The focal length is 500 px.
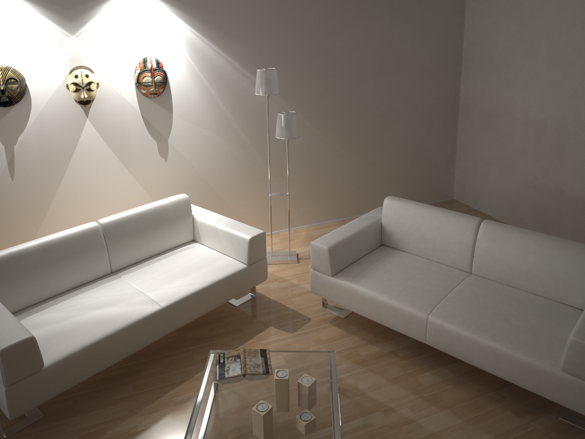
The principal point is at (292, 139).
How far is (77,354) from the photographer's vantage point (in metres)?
2.62

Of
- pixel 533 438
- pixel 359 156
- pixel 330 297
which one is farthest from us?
pixel 359 156

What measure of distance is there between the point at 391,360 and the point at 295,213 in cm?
210

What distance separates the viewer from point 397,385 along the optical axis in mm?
2867

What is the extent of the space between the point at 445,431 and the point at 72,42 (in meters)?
3.60

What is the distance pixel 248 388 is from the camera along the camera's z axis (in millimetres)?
2514

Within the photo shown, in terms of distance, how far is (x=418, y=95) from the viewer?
17.3 feet

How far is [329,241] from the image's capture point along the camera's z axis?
3.40 meters

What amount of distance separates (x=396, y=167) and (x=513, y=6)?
1.95 metres

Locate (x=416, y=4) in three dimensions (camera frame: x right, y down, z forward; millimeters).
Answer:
(1252, -1360, 5039)

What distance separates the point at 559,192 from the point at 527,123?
691 millimetres

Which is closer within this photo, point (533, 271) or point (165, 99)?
point (533, 271)

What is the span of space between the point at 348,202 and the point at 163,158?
1.98m

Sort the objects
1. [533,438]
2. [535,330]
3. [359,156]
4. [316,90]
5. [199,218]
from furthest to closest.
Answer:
[359,156]
[316,90]
[199,218]
[535,330]
[533,438]

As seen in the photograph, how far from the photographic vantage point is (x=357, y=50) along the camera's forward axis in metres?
4.88

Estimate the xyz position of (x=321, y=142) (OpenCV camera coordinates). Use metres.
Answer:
(0.28, 0.03, 4.94)

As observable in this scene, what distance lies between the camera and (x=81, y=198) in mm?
4155

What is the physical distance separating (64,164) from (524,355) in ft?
11.5

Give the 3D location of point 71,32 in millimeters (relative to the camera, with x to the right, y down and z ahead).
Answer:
(-1710, -827, 3863)

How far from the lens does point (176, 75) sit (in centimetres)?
425

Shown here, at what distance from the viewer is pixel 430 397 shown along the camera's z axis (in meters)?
2.77

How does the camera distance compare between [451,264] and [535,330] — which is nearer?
[535,330]

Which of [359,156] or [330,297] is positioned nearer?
[330,297]
